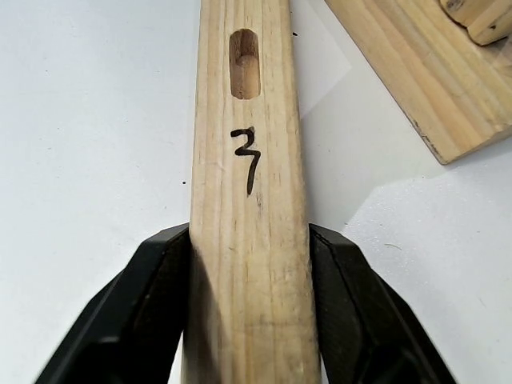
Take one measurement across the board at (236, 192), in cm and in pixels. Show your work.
True span: about 3.9 cm
Edge pixels: (192, 192), (304, 192)
Span in pixels = 304 - 192 = 112 px
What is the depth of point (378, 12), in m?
0.111
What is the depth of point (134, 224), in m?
0.107
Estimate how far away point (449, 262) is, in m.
0.097
